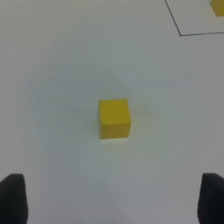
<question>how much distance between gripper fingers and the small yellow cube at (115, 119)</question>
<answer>about 239 millimetres</answer>
